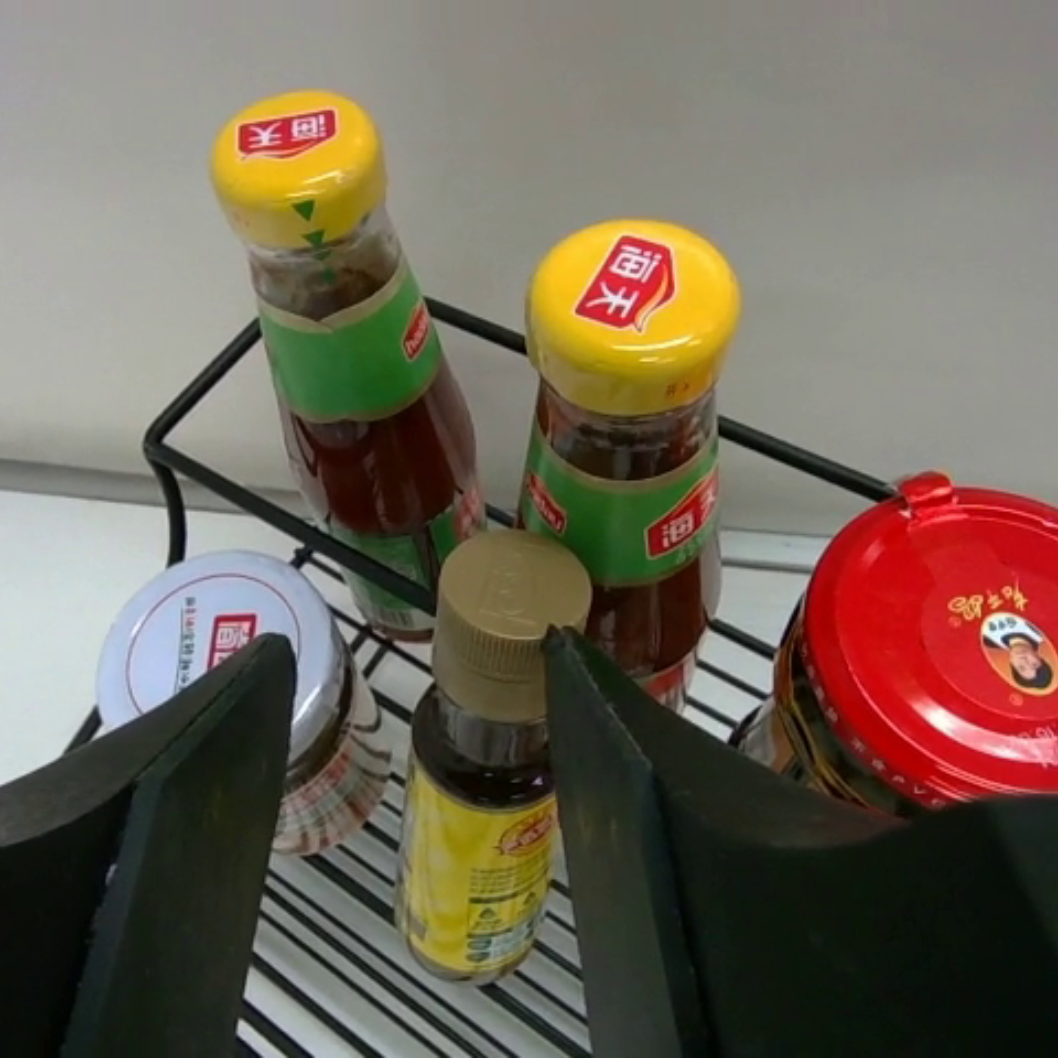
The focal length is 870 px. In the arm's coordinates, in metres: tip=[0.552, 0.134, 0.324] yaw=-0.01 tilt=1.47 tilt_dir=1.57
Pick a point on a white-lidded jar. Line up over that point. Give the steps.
White-lidded jar: at (217, 600)
Going straight down, the gripper lands at: (438, 705)
Error right in the picture ≈ -0.061 m
Error up in the picture ≈ 0.044 m
Picture right, in the arm's axes = (cos(yaw), sin(yaw)) = (cos(-0.01), sin(-0.01)) = (1.000, -0.010)
Picture up, in the arm's axes = (-sin(yaw), cos(yaw)) = (0.010, 1.000)
Move = error right * picture right + error up * picture up = -0.061 * (1.000, -0.010) + 0.044 * (0.010, 1.000) = (-0.061, 0.045) m
Target = tip + move = (0.552, 0.134) + (-0.061, 0.045) = (0.491, 0.179) m
Length of the move = sqrt((-0.061)^2 + 0.045^2) = 0.076 m
Lined up before moving (within 0.02 m)? 0.076 >= 0.02, so no
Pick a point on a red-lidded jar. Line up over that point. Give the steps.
Red-lidded jar: at (962, 662)
Going straight down, the gripper lands at: (438, 705)
Error right in the picture ≈ 0.094 m
Error up in the picture ≈ -0.003 m
Picture right, in the arm's axes = (cos(yaw), sin(yaw)) = (cos(-0.01), sin(-0.01)) = (1.000, -0.010)
Picture up, in the arm's axes = (-sin(yaw), cos(yaw)) = (0.010, 1.000)
Move = error right * picture right + error up * picture up = 0.094 * (1.000, -0.010) + (-0.003) * (0.010, 1.000) = (0.094, -0.004) m
Target = tip + move = (0.552, 0.134) + (0.094, -0.004) = (0.646, 0.130) m
Length of the move = sqrt(0.094^2 + (-0.004)^2) = 0.094 m
Lined up before moving (within 0.02 m)? 0.094 >= 0.02, so no
